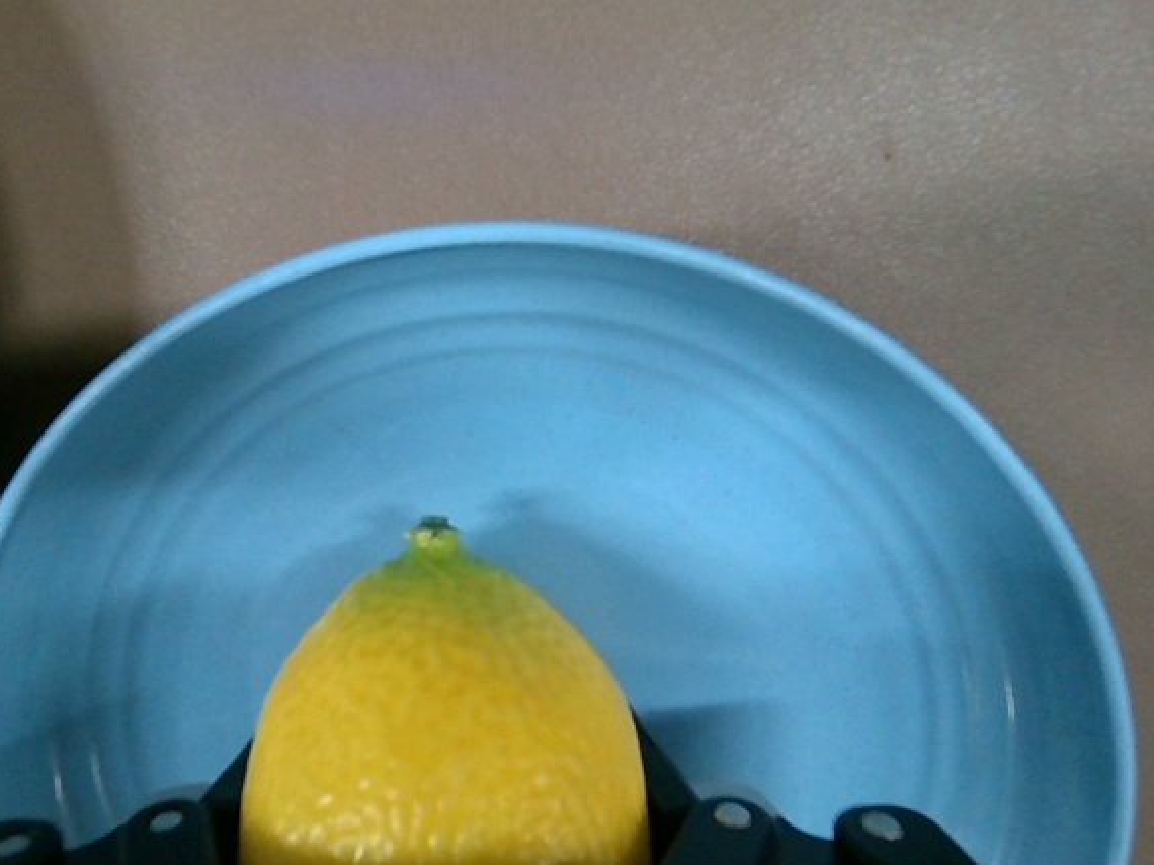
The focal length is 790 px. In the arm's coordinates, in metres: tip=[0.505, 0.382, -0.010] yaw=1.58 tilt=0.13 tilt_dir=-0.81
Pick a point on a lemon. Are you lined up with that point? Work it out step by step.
Lemon: at (440, 752)
Going straight down, the gripper lands at: (459, 726)
Gap right in the image ≈ 0.007 m (as if seen from straight overhead; perspective puts the point's pixel left of the landing spot)
Gap up in the image ≈ 0.035 m (as if seen from straight overhead; perspective puts the point's pixel below the landing spot)
Image right, in the arm's axes = (cos(yaw), sin(yaw)) = (cos(1.58), sin(1.58)) = (-0.009, 1.000)
Image up, in the arm's axes = (-sin(yaw), cos(yaw)) = (-1.000, -0.009)
Move = gap right * image right + gap up * image up = 0.007 * (-0.009, 1.000) + 0.035 * (-1.000, -0.009) = (-0.035, 0.007) m
New position = tip + move = (0.505, 0.382) + (-0.035, 0.007) = (0.470, 0.389) m
Length of the move = sqrt((-0.035)^2 + 0.007^2) = 0.036 m
Lined up (within 0.02 m)? 0.036 >= 0.02, so no
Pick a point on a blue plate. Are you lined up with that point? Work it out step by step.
Blue plate: at (831, 558)
Going straight down, the gripper lands at: (459, 726)
Gap right in the image ≈ 0.066 m
Gap up in the image ≈ 0.044 m
Image right, in the arm's axes = (cos(yaw), sin(yaw)) = (cos(1.58), sin(1.58)) = (-0.009, 1.000)
Image up, in the arm's axes = (-sin(yaw), cos(yaw)) = (-1.000, -0.009)
Move = gap right * image right + gap up * image up = 0.066 * (-0.009, 1.000) + 0.044 * (-1.000, -0.009) = (-0.045, 0.066) m
New position = tip + move = (0.505, 0.382) + (-0.045, 0.066) = (0.460, 0.448) m
Length of the move = sqrt((-0.045)^2 + 0.066^2) = 0.080 m
Lined up (within 0.02 m)? 0.080 >= 0.02, so no
